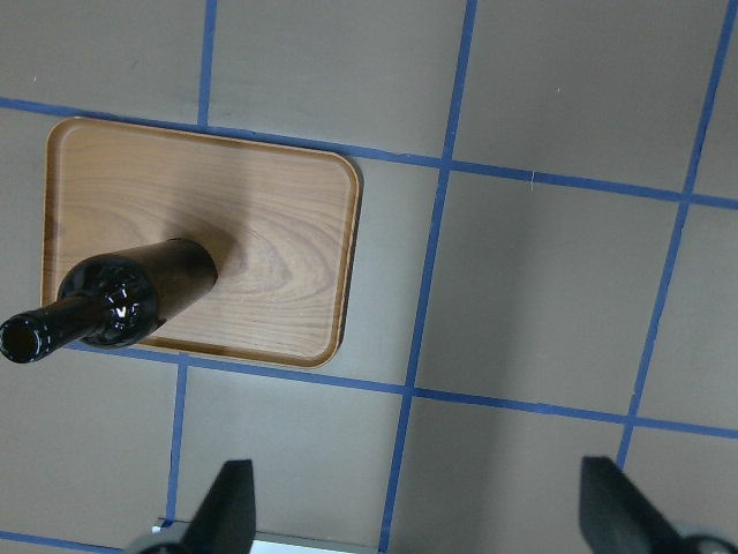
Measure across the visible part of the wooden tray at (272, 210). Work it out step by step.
True size ≈ 31.2 cm
Opposite edges: (45, 221), (350, 265)
Size in pixels = sqrt((350 - 45)^2 + (265 - 221)^2) = 308 px
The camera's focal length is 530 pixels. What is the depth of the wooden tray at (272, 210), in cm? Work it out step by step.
Depth = focal length * true size / size in pixels = 530 * 31.2 / 308 = 53.7 cm
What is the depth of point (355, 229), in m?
0.539
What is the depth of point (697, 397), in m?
0.567
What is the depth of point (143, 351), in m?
0.566
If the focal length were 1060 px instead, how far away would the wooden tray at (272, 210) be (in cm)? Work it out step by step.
Depth = focal length * true size / size in pixels = 1060 * 31.2 / 308 = 107.4 cm
